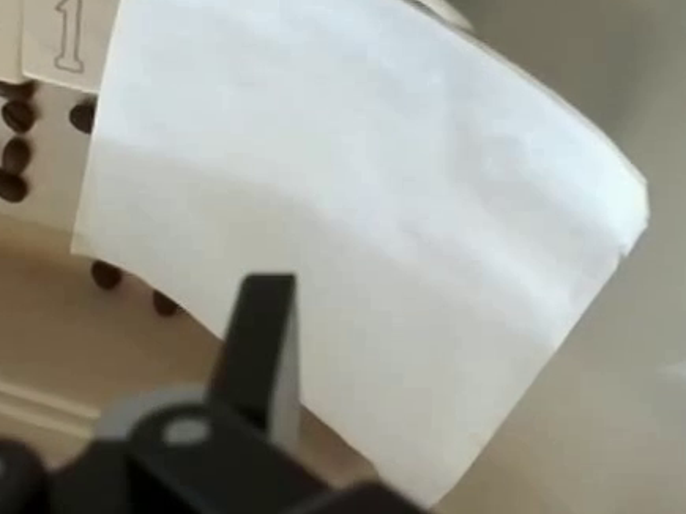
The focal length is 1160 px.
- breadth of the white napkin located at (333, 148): 0.124 meters
